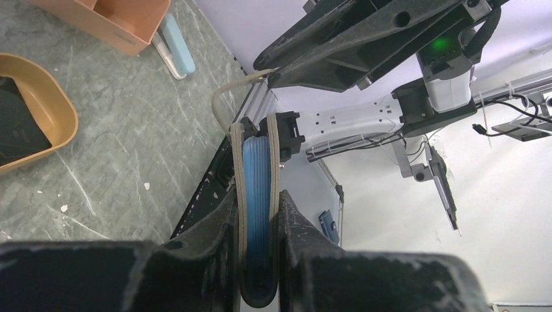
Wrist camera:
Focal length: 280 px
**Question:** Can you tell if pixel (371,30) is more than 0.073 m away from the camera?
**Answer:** yes

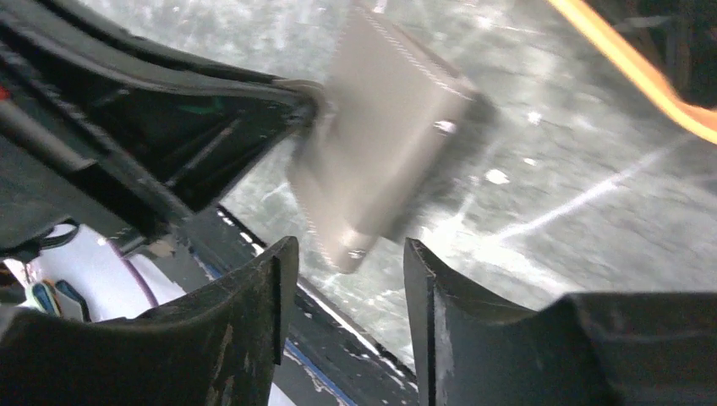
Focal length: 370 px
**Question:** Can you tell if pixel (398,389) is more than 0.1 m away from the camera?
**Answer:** yes

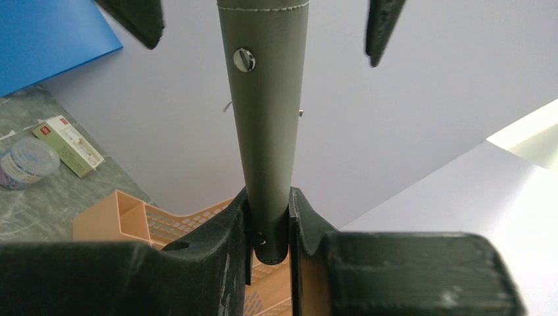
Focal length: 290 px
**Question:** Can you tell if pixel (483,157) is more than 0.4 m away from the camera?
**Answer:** yes

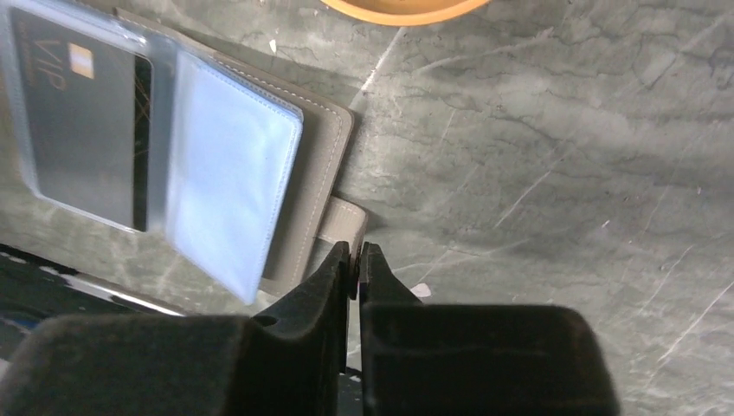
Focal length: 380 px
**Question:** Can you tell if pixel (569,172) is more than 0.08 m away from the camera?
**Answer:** yes

